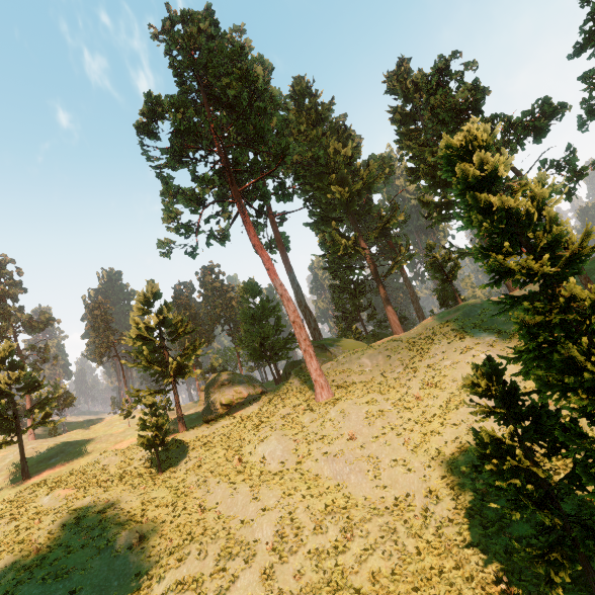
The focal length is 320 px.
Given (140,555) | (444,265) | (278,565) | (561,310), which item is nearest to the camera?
(561,310)

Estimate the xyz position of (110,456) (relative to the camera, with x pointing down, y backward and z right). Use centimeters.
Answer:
(1554, -3110, -1824)

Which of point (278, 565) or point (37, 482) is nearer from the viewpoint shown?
point (278, 565)

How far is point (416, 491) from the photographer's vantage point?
62.2 ft

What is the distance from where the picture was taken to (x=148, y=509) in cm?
2156

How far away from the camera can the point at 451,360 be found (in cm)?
2839

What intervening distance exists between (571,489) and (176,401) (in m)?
31.8

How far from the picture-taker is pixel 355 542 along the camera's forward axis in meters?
16.8

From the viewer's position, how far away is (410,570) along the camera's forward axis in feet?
49.8

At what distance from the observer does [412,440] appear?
73.2 ft

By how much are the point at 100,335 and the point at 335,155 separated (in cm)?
5783

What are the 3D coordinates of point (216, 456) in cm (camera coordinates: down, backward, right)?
(1293, -2612, -664)

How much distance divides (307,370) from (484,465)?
27.0m

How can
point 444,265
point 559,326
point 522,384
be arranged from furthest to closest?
point 444,265 > point 522,384 > point 559,326

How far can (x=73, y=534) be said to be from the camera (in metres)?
20.1

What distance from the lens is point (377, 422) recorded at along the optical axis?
2451cm

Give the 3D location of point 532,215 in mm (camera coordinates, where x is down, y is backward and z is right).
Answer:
(-2510, -10058, 7142)

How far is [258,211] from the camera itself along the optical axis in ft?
125

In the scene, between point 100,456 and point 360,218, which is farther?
point 360,218

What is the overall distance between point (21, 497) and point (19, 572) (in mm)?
11414

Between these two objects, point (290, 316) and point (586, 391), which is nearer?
point (586, 391)

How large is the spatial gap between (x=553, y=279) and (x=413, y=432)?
52.6ft

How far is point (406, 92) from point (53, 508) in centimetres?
6384
